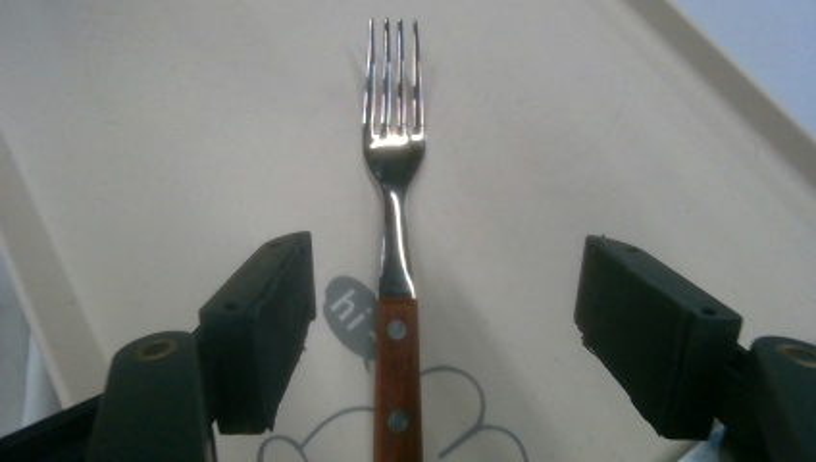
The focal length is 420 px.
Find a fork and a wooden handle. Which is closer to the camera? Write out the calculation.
Fork: at (391, 133), depth ≈ 16.0 cm
Wooden handle: at (397, 397), depth ≈ 12.8 cm
Depths: 12.8 < 16.0
Closer: wooden handle
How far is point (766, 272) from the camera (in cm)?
15.0
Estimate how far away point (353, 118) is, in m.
0.162
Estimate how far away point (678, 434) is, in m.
0.071
